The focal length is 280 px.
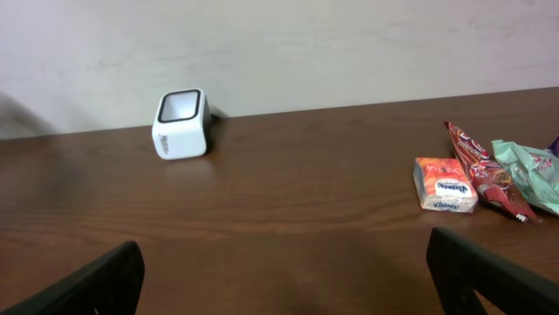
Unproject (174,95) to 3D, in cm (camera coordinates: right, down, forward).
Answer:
(-19.2, -11.3, 53.1)

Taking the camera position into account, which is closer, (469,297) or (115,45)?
(469,297)

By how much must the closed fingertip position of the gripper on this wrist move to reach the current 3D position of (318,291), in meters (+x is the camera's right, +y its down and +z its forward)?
(0.038, 0.089, 0.163)

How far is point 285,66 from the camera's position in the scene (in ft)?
1.869

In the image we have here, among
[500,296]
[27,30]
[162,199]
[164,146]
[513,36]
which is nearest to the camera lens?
[500,296]

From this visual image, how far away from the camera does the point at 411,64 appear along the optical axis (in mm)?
553

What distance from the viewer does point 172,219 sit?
367mm

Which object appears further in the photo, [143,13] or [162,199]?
[143,13]

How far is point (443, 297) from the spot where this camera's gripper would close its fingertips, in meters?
0.052

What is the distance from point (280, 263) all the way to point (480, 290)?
0.775 ft

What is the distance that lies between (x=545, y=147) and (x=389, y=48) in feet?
0.952

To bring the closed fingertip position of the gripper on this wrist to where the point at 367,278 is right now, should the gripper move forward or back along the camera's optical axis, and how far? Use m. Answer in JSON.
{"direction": "forward", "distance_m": 0.167}

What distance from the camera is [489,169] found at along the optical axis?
0.345 metres

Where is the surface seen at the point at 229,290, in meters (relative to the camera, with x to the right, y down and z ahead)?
(-0.045, 0.128, 0.269)

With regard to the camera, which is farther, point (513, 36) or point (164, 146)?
point (513, 36)

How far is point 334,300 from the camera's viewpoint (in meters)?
0.249

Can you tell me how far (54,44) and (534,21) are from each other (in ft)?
3.001

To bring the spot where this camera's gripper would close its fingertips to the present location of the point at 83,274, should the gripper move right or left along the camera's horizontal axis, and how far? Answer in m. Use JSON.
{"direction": "left", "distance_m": 0.049}

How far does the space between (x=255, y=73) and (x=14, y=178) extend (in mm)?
494

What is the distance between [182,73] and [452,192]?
1.711 feet

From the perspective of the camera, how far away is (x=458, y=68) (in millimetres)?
552

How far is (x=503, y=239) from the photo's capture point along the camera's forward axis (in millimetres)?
279

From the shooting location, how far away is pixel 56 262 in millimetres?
327

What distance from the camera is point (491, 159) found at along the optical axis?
359 millimetres

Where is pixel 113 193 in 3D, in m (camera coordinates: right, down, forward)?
(-0.252, 0.058, 0.434)

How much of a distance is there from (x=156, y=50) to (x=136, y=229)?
0.375 metres

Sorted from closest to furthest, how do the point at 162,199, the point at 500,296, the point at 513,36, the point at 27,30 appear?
the point at 500,296, the point at 162,199, the point at 513,36, the point at 27,30
